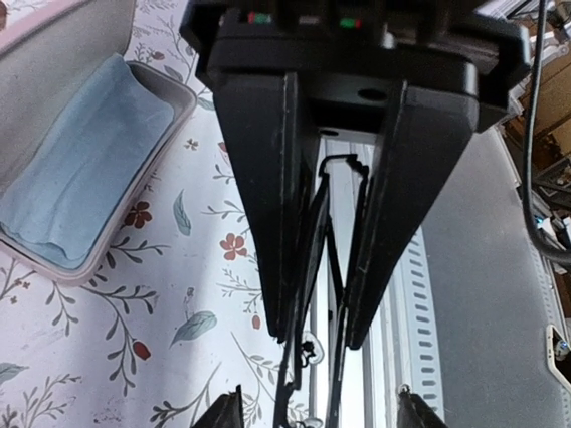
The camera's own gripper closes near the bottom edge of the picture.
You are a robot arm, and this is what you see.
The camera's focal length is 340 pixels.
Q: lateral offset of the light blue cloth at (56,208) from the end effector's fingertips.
138 millimeters left
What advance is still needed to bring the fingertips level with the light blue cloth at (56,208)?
73 millimeters
